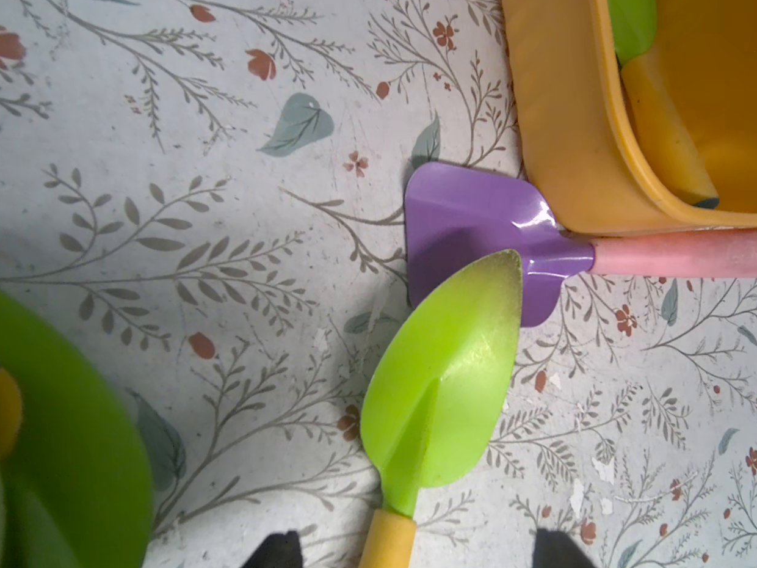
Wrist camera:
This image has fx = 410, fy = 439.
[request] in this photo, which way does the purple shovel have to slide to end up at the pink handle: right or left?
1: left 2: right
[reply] 2
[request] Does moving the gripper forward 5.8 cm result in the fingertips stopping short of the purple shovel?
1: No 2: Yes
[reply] 2
